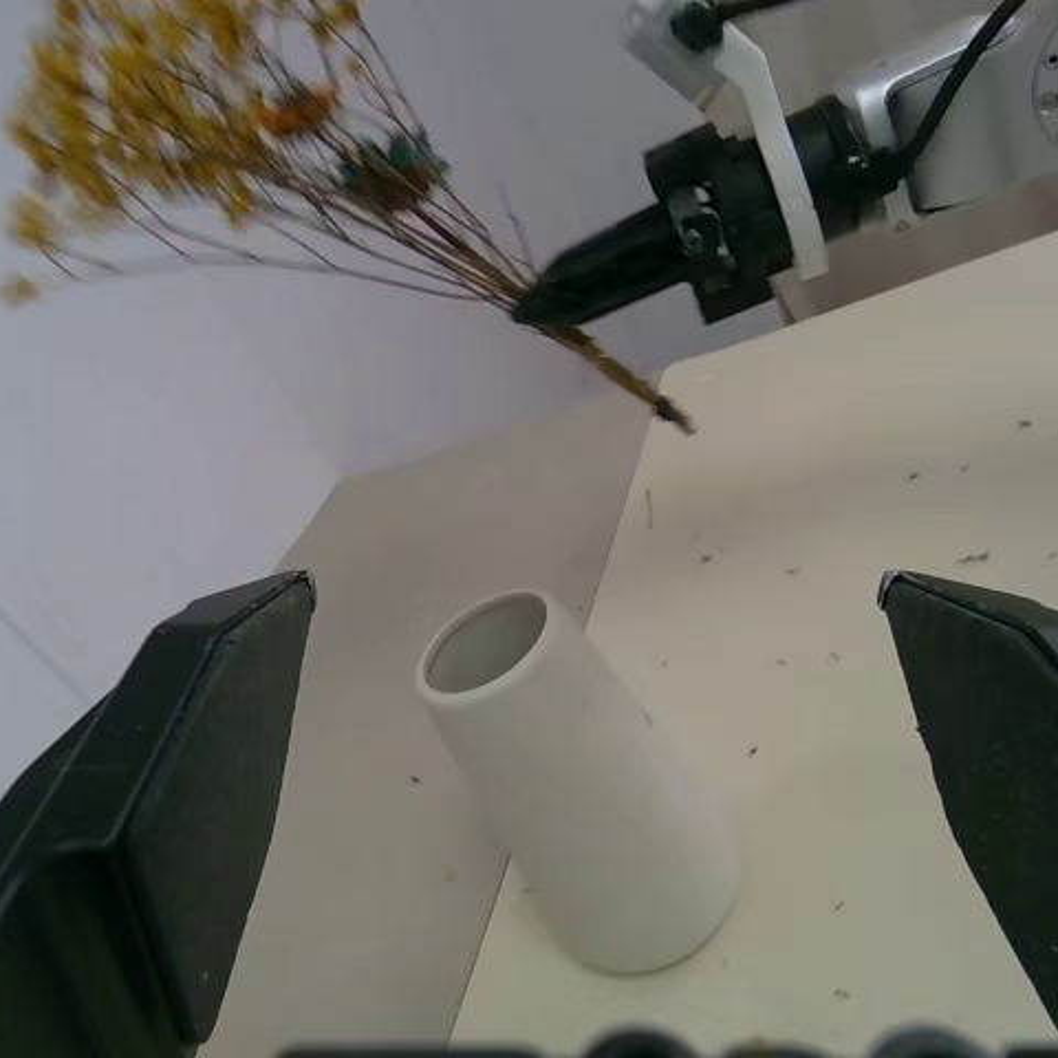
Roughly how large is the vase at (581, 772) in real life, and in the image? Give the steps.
True size: about 15.1 cm
Edge pixels: (483, 601), (686, 955)
Size in pixels = sqrt((686 - 483)^2 + (955 - 601)^2) = 408 px
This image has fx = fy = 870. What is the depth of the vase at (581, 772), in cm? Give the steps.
Depth = focal length * true size / size in pixels = 870 * 15.1 / 408 = 32.2 cm
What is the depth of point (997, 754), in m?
0.082
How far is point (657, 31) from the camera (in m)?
0.290
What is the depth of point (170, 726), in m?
0.068
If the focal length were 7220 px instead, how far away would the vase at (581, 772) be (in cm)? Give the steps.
Depth = focal length * true size / size in pixels = 7220 * 15.1 / 408 = 267.2 cm
